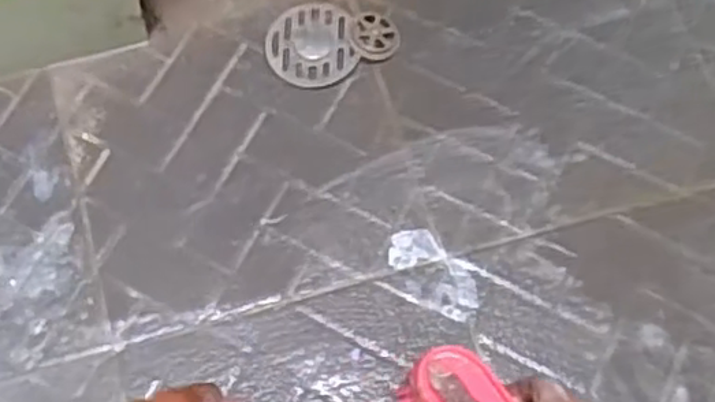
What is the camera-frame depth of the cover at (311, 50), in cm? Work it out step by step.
Edges: (264, 53), (359, 54)
True size across the line of sight: about 7.6 cm
Apparent size = sqrt((359 - 264)^2 + (54 - 53)^2) = 95 px
Focal length: about 830 px
Depth = focal length * true size / apparent size = 830 * 7.6 / 95 = 66.4 cm
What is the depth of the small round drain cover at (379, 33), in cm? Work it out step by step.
Edges: (375, 11), (375, 62)
True size across the line of sight: about 4.1 cm
Apparent size = 62 - 11 = 51 px
Depth = focal length * true size / apparent size = 830 * 4.1 / 51 = 66.7 cm
